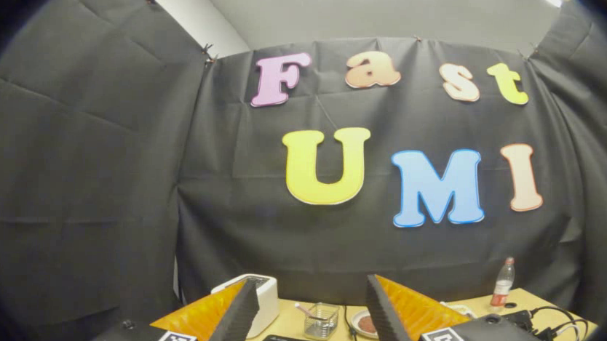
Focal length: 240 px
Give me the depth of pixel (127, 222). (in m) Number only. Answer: 0.693
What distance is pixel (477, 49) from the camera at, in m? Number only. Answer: 0.856
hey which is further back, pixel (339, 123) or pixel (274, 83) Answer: pixel (274, 83)
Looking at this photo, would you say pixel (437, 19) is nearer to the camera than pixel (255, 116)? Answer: No
